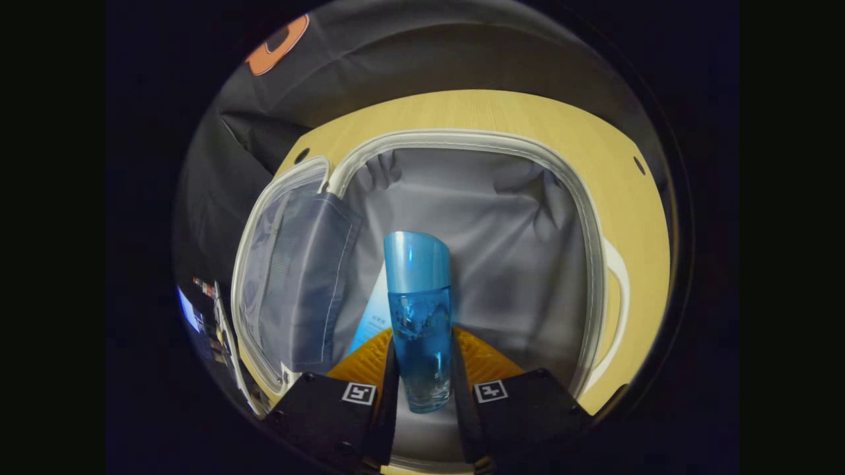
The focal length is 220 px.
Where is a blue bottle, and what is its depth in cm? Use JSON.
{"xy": [419, 310], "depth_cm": 11.4}
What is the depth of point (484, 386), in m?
0.070
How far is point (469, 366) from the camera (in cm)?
9.4
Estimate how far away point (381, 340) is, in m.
0.126
